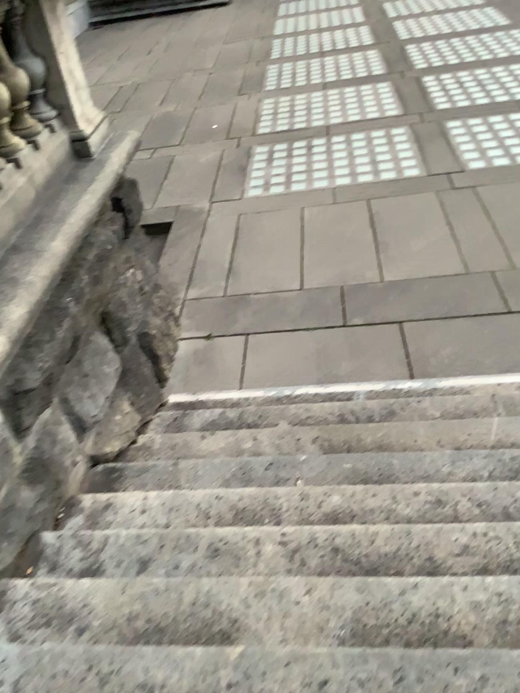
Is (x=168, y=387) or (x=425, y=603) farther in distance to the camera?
(x=168, y=387)

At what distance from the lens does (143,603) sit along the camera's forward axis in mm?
2146

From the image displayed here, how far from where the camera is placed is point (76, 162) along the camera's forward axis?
3484mm

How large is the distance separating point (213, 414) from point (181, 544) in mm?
1581

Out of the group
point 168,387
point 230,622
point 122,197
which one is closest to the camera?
point 230,622

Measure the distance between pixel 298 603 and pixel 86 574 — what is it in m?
0.91

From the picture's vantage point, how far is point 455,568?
2.17 meters

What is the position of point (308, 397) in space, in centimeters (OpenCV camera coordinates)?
(36, 42, 412)

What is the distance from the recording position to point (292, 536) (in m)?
2.47

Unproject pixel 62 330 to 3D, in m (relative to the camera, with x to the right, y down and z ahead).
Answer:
(-0.97, -0.04, 2.83)

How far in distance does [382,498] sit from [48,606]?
1497 mm

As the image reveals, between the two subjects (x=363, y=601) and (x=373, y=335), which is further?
(x=373, y=335)

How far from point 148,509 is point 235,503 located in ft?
1.40

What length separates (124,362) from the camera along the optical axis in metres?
3.75

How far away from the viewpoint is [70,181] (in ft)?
10.9

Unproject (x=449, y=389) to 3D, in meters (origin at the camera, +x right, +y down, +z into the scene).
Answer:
(1.32, 0.35, 3.96)

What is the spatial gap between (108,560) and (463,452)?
1864 mm

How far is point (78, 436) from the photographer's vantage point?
10.2ft

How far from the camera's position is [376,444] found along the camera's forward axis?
328 cm

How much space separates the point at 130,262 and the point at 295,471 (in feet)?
6.04

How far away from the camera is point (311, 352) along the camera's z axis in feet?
15.3

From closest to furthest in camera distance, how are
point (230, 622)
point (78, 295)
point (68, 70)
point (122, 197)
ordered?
point (230, 622) < point (78, 295) < point (68, 70) < point (122, 197)

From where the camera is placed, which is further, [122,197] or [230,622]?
[122,197]
